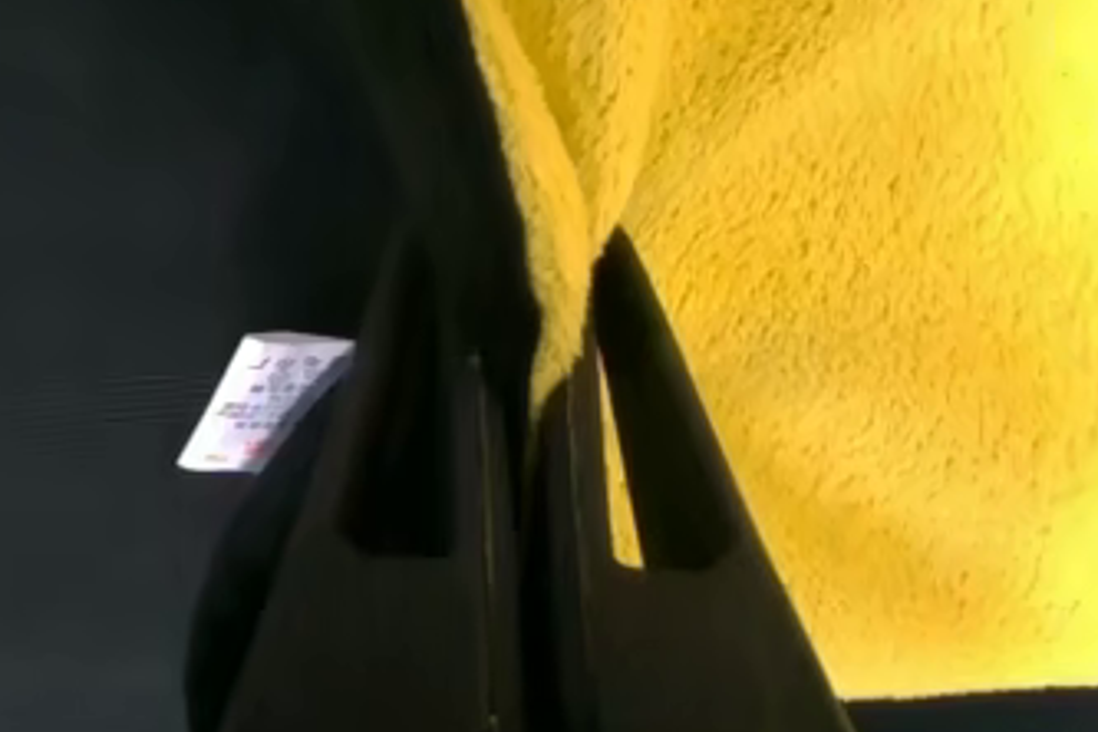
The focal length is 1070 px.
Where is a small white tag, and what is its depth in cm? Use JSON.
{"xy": [285, 367], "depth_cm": 13.7}
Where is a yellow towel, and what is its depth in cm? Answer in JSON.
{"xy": [974, 21], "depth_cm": 12.5}
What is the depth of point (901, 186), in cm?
13.2
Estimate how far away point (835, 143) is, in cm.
13.0
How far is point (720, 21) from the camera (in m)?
0.124
